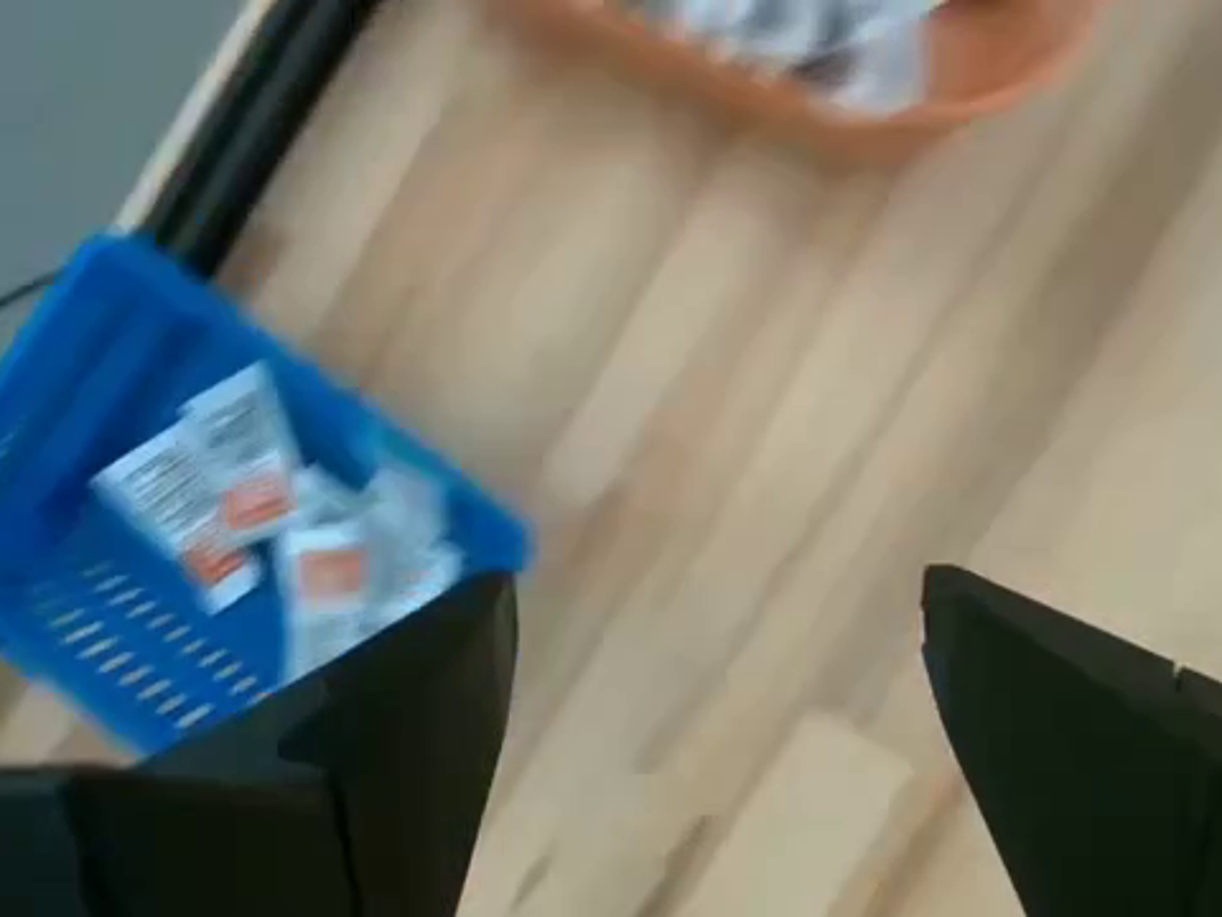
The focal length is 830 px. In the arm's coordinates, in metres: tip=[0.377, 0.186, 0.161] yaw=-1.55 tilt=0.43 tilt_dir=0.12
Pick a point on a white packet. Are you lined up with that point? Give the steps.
White packet: pixel (154, 485)
Going straight down, the gripper lands at: (706, 565)
Error right in the picture ≈ -0.185 m
Error up in the picture ≈ 0.027 m
Picture right, in the arm's axes = (cos(yaw), sin(yaw)) = (cos(-1.55), sin(-1.55)) = (0.021, -1.000)
Picture up, in the arm's axes = (-sin(yaw), cos(yaw)) = (1.000, 0.021)
Move = error right * picture right + error up * picture up = -0.185 * (0.021, -1.000) + 0.027 * (1.000, 0.021) = (0.023, 0.186) m
New position = tip + move = (0.377, 0.186) + (0.023, 0.186) = (0.400, 0.372) m
Length of the move = sqrt(0.023^2 + 0.186^2) = 0.187 m
Lined up (within 0.02 m)? 0.187 >= 0.02, so no
